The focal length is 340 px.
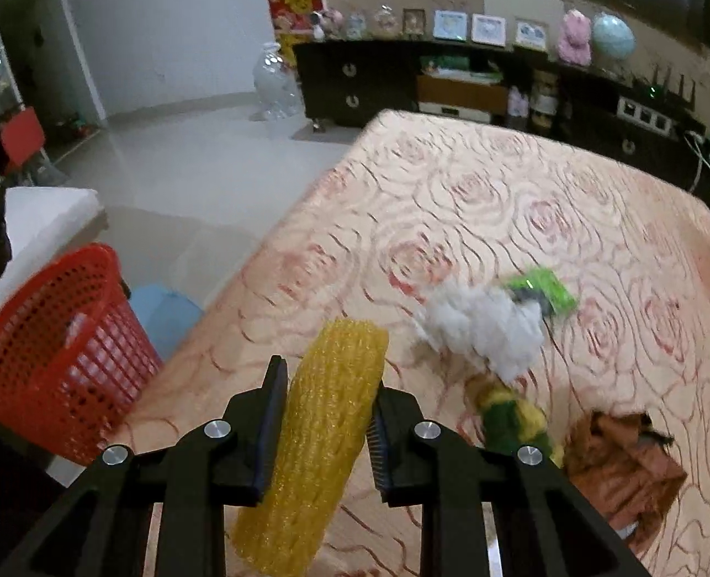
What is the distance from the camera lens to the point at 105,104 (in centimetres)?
238.6

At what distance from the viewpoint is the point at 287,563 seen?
72 mm

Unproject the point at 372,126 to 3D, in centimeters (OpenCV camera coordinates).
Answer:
(3.2, -26.2, 50.9)

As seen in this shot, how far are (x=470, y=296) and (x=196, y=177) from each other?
1.426 meters

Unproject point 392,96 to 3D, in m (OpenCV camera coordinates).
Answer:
(0.164, -0.762, 1.206)

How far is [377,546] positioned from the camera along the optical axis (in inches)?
5.93

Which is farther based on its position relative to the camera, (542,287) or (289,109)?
(289,109)

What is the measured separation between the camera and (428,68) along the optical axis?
43.88 inches

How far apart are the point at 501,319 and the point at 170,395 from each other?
0.765ft

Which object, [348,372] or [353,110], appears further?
[353,110]

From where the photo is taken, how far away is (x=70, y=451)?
180mm

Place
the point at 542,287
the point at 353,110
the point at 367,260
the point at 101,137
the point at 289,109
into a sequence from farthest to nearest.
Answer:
the point at 101,137 > the point at 289,109 > the point at 353,110 > the point at 367,260 > the point at 542,287

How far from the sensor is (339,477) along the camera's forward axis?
0.290ft

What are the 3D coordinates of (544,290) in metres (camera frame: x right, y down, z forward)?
(0.146, 0.002, 0.233)

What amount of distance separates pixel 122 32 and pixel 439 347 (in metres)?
3.227

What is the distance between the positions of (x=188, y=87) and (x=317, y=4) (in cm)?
127.8

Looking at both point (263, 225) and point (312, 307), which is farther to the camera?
point (263, 225)

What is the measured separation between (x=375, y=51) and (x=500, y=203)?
1.088 m

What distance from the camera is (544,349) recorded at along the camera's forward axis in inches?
8.93

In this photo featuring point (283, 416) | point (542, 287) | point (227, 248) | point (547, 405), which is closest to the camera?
point (283, 416)

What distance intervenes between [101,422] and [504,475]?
26.6 cm

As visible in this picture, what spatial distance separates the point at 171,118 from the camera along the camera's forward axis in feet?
6.744

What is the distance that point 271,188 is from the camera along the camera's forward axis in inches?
46.15
